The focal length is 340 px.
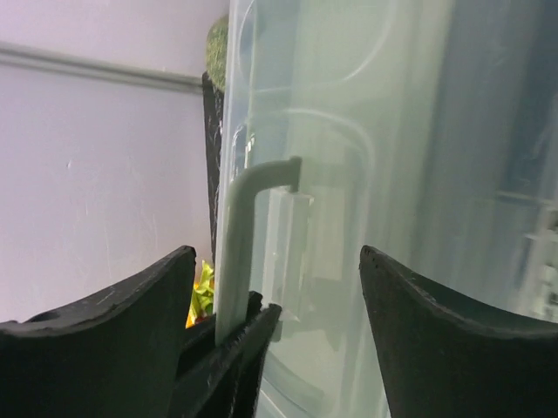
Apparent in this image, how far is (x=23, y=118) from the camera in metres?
0.625

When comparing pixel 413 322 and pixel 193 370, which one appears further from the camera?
pixel 193 370

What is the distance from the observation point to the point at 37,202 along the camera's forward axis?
2.104ft

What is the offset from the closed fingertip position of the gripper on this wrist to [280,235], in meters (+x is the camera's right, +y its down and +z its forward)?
(0.000, -0.005, 0.060)

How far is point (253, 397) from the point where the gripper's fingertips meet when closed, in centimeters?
9.4

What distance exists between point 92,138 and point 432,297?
759 mm

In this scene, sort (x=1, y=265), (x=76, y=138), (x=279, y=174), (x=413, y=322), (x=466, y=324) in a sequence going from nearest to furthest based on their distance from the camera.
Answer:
(x=466, y=324) < (x=413, y=322) < (x=279, y=174) < (x=1, y=265) < (x=76, y=138)

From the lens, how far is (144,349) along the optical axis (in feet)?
0.312

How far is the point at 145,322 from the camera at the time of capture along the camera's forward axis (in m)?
0.095

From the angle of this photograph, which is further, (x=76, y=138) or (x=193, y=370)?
(x=76, y=138)

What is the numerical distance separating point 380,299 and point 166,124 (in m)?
0.761

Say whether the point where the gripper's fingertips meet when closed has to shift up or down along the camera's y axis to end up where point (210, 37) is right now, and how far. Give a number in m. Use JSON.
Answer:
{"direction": "up", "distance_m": 0.268}

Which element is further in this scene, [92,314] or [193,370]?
[193,370]

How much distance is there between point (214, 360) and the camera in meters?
0.162

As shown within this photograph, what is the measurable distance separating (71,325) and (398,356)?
88mm

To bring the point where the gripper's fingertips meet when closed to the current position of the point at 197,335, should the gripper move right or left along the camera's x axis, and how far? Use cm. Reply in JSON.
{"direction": "left", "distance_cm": 4.1}

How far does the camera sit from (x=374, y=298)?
128mm

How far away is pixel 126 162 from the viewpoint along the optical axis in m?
0.731

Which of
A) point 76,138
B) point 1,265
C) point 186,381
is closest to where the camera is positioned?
point 186,381

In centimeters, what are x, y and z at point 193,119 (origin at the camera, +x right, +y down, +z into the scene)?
(-21.2, -22.3, 81.8)

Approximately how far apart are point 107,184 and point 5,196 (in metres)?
0.171

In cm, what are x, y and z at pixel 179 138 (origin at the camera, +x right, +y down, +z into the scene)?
(-24.1, -17.5, 79.6)

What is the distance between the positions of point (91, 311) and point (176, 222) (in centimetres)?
74.0

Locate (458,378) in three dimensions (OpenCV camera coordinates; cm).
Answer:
(3.5, 3.3, 6.8)

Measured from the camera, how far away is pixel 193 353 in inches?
6.60

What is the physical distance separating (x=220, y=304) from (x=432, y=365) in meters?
0.117

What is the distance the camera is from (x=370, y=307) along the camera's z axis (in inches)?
5.31
